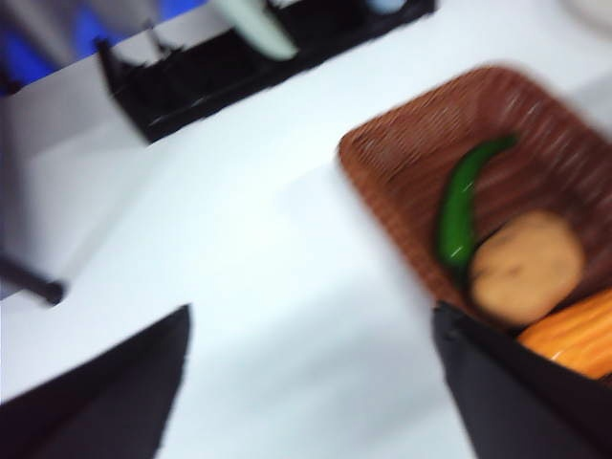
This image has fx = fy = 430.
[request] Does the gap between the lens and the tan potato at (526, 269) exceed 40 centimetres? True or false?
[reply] False
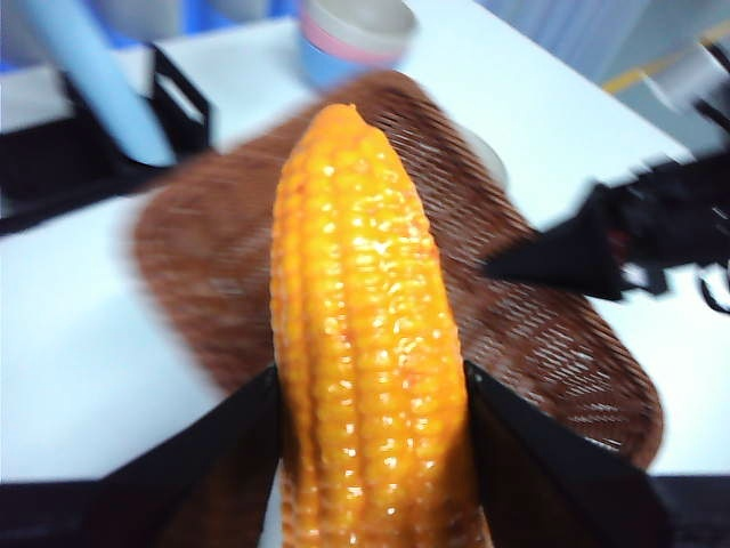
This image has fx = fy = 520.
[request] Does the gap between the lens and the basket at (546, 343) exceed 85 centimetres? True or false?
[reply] False
